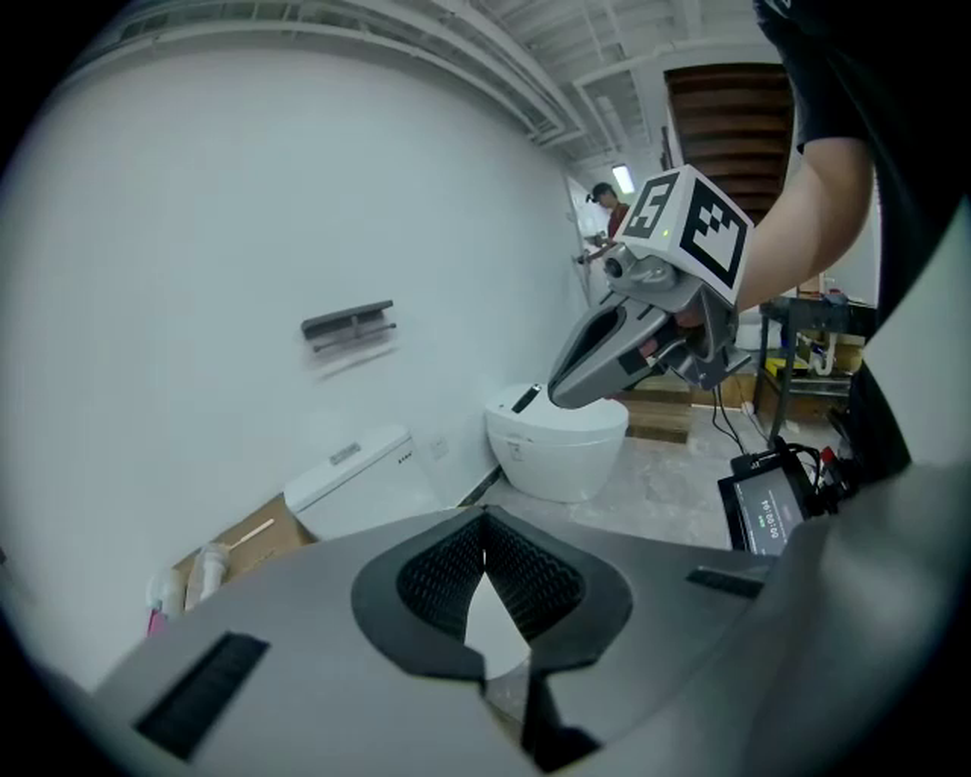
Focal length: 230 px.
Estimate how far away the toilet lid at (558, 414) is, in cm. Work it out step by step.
Real size ≈ 62.9 cm
Edges: (487, 410), (626, 419)
Size in pixels = √((626 − 487)² + (419 − 410)²) = 139 px
Depth = focal length × real size ÷ size in pixels = 230 × 62.9 ÷ 139 = 104.1 cm
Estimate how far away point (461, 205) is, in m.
1.036
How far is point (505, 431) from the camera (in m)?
1.060
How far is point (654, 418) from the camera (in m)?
1.336
